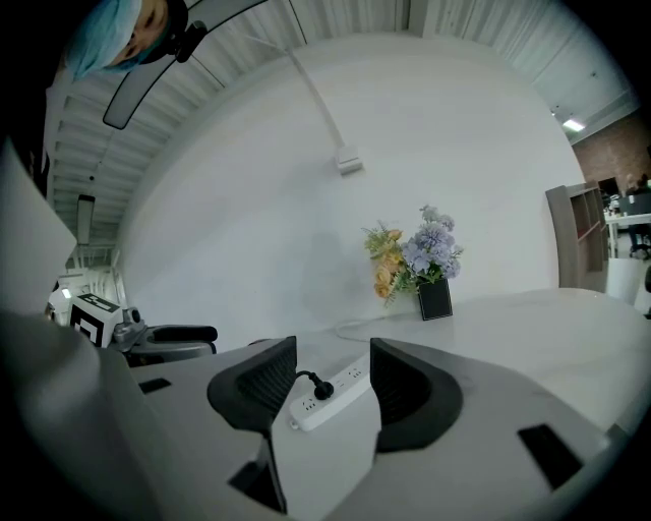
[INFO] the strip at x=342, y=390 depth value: 22.4 cm.
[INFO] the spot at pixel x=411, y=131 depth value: 46.9 cm.
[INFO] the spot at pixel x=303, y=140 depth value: 56.2 cm.
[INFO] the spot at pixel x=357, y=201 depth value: 53.0 cm.
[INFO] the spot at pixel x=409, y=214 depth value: 49.4 cm.
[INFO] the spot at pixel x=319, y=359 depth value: 38.7 cm.
